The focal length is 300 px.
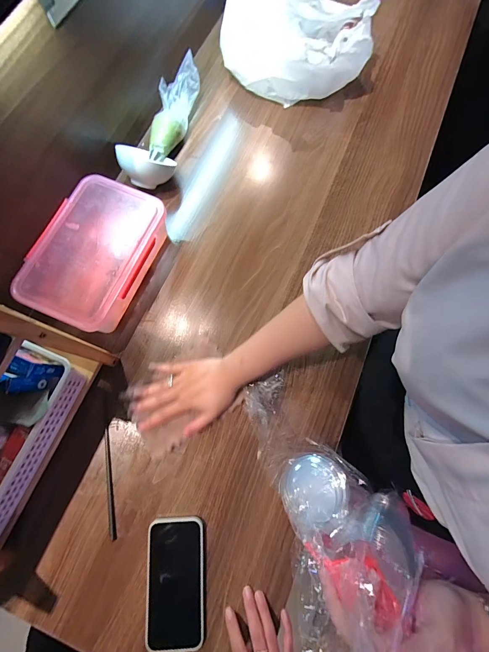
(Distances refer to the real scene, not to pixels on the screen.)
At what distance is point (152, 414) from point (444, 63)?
109.7cm

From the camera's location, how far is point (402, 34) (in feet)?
2.40

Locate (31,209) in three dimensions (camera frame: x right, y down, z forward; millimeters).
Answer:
(-362, -198, 516)

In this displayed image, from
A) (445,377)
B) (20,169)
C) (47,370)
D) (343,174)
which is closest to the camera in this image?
(445,377)

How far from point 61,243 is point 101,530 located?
1.518ft

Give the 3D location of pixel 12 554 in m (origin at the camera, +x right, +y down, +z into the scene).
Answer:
(-0.358, 0.352, 0.468)

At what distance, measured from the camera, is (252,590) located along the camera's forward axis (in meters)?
0.45

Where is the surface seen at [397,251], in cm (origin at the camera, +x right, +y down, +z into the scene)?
(13.4, -6.5, 26.5)

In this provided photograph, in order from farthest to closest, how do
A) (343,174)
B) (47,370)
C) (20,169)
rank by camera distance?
(343,174) → (20,169) → (47,370)

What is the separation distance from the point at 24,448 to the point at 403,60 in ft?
3.59

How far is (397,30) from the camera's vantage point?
74.8 cm

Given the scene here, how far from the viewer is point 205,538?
1.541 feet

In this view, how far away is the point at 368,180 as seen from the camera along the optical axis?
25.55 inches

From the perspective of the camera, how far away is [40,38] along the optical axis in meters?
0.39

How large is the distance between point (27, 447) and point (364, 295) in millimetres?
485

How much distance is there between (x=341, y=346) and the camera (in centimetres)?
37.4

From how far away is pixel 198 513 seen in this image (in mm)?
477

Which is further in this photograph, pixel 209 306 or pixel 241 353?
pixel 209 306

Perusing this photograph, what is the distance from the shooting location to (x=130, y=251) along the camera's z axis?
0.51m

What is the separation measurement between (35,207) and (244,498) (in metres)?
0.60

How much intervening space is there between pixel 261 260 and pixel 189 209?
7.49 inches

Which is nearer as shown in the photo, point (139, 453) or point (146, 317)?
point (139, 453)
